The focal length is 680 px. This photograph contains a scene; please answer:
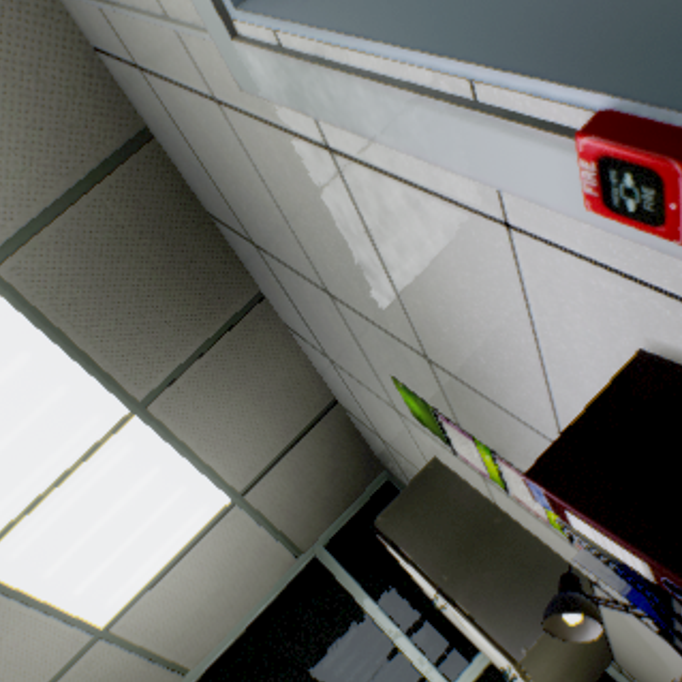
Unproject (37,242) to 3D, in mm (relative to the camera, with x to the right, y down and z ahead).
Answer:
(-1140, -372, 2518)

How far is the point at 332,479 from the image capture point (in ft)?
14.5

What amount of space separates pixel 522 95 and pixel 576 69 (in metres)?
0.07

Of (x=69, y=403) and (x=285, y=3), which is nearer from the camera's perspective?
(x=285, y=3)

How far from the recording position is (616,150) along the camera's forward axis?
0.75m

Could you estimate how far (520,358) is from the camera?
5.00ft

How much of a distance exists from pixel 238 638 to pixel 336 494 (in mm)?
1107

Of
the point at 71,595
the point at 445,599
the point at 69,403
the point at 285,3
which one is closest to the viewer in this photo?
the point at 285,3

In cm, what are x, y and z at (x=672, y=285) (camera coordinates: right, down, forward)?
(45, -8, 94)

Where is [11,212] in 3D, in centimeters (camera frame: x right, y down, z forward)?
(-119, -46, 241)

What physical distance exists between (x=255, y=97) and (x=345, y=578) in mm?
3525

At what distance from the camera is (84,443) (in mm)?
3071

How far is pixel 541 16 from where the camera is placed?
92 centimetres

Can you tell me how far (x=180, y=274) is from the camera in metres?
2.98

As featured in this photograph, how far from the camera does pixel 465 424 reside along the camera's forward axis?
7.54 ft

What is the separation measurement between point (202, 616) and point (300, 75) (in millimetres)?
3745

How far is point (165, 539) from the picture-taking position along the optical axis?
12.1 ft

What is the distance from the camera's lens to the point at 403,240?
60.3 inches

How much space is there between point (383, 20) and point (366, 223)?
0.59 meters

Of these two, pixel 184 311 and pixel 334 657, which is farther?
pixel 334 657

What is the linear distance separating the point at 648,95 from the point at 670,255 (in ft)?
0.69

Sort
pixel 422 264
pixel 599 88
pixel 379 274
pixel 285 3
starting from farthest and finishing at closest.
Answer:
pixel 379 274
pixel 422 264
pixel 285 3
pixel 599 88

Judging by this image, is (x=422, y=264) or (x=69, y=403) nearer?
(x=422, y=264)
